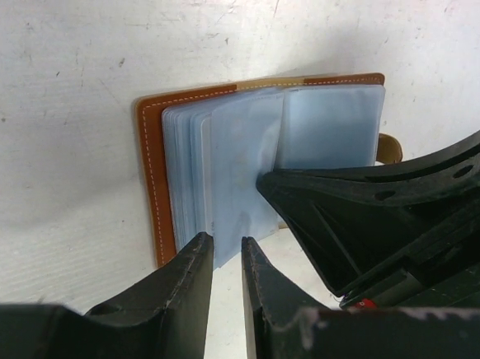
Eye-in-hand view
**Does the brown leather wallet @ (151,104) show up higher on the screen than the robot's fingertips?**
yes

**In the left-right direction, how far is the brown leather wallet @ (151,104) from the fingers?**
3.7 centimetres left

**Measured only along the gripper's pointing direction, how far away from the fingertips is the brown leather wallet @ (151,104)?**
6.0 centimetres

